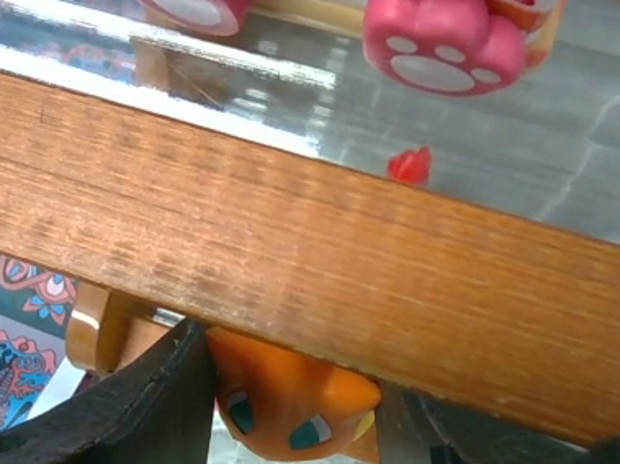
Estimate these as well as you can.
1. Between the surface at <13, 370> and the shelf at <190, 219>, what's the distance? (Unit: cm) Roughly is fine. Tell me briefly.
Around 19cm, point to point.
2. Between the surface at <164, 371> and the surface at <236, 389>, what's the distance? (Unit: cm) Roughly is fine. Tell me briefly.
Around 3cm, point to point.
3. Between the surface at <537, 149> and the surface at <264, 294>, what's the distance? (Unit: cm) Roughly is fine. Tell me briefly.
Around 18cm, point to point.
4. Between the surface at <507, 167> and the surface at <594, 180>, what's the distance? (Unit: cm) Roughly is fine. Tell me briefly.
Around 3cm, point to point.
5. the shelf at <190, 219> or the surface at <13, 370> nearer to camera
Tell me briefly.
The shelf at <190, 219>, I think.
